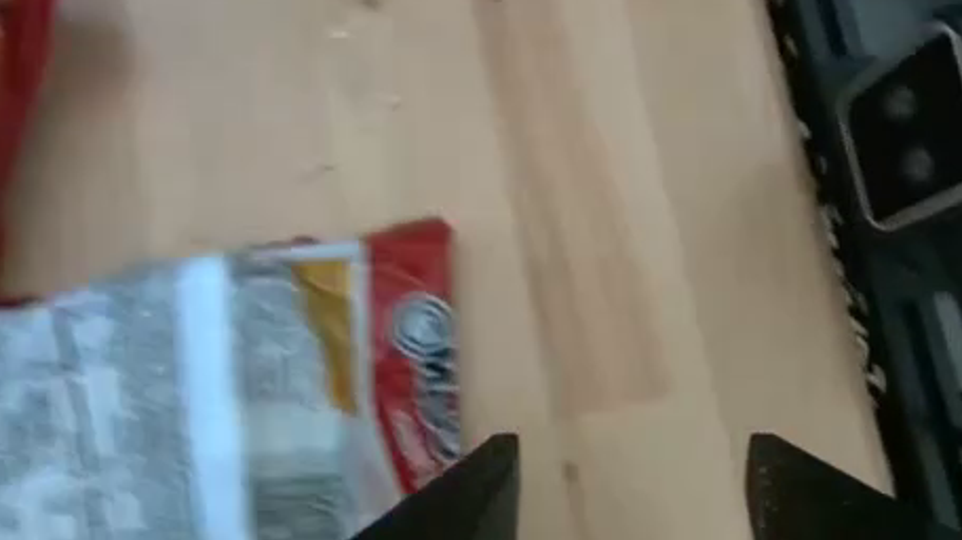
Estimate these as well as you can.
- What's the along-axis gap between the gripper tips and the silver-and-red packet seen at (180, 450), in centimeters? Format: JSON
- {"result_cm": 2.6}
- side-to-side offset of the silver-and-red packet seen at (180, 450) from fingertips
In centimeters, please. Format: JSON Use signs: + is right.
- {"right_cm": -8.9}
